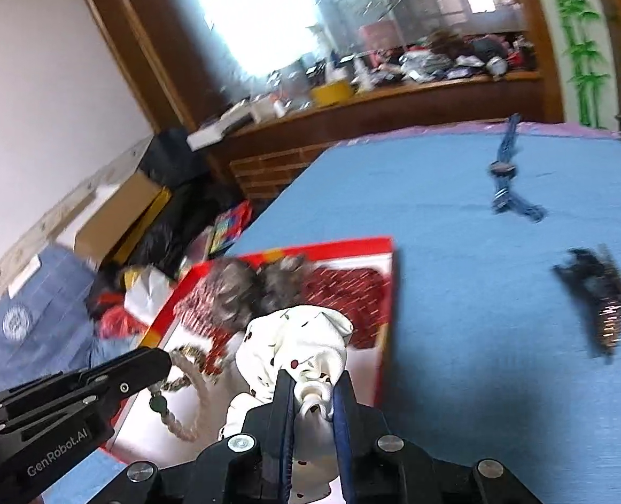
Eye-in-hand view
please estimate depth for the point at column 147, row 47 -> 103.1cm
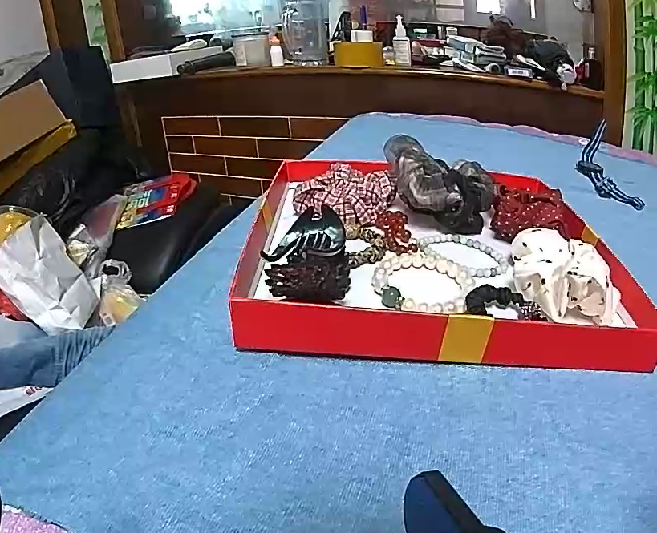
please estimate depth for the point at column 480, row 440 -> 21.3cm
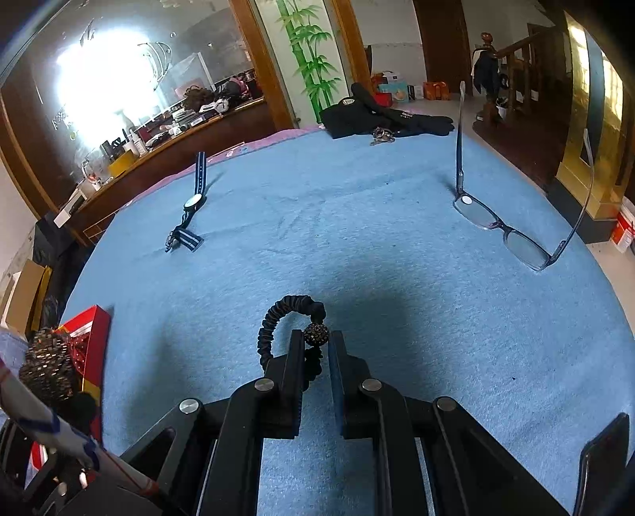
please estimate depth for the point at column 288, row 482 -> 11.6cm
